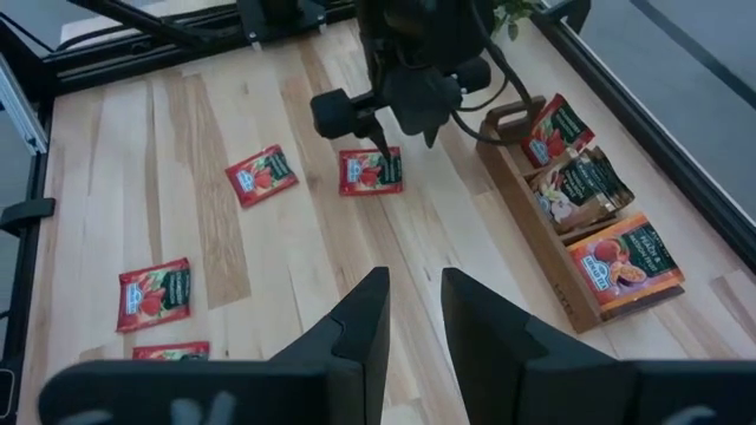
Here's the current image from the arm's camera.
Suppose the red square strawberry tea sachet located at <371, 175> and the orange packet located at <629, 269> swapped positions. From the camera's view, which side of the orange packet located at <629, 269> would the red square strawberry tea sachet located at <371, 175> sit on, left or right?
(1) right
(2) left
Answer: 1
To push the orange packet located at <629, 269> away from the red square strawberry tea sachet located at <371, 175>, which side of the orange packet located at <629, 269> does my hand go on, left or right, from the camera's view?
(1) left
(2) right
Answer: 1
